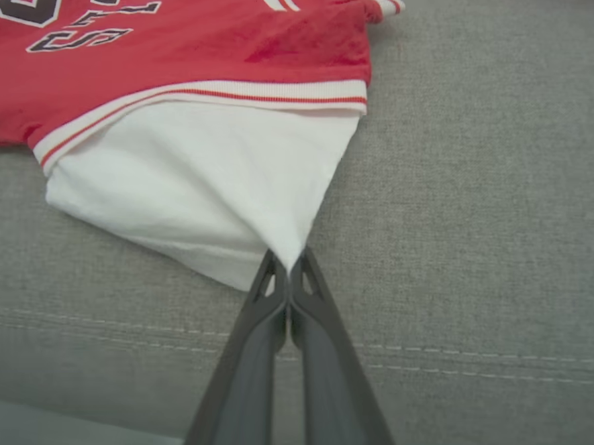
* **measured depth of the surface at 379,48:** 7.1 in
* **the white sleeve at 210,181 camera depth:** 4.7 in
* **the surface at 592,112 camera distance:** 6.0 in
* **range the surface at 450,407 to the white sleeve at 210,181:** 4.5 in
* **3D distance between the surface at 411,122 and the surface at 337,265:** 3.0 in
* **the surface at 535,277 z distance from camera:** 4.7 in
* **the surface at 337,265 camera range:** 5.0 in
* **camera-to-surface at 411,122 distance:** 6.1 in
